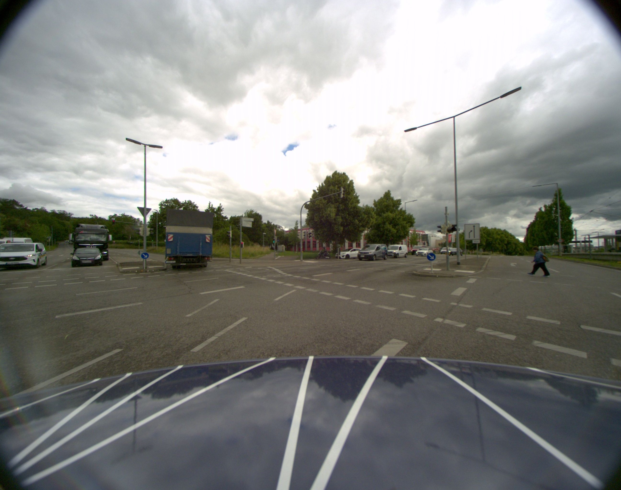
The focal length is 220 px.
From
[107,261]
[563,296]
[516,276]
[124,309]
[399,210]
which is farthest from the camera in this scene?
[399,210]

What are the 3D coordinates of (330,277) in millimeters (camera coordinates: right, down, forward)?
(953, 1586, 11375)

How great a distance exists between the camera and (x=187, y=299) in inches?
270

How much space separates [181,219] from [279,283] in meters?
7.95

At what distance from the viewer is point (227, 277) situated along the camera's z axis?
11.5 meters

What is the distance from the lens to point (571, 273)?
13.1 m

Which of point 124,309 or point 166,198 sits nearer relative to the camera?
point 124,309

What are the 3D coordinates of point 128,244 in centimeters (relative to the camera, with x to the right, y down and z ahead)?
(-6128, -97, 7285)

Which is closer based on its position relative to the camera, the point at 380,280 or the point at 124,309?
the point at 124,309

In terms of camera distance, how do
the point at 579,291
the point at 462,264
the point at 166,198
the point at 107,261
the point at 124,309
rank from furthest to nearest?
the point at 166,198, the point at 107,261, the point at 462,264, the point at 579,291, the point at 124,309

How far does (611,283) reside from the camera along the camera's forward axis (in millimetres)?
9644

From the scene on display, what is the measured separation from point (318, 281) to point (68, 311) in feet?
26.9

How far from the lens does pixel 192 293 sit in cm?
767

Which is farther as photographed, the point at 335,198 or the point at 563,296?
the point at 335,198

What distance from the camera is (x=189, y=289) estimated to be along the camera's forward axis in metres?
8.42

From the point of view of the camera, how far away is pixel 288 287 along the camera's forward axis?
8631 mm

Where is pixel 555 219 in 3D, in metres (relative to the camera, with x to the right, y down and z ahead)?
(38.20, -4.45, 34.15)

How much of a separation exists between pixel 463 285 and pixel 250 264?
47.6 feet

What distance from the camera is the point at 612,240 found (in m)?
37.2

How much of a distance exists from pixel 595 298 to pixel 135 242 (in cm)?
9459

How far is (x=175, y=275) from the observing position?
12.5 metres

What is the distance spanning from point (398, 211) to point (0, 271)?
153ft

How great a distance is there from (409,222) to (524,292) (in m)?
36.5
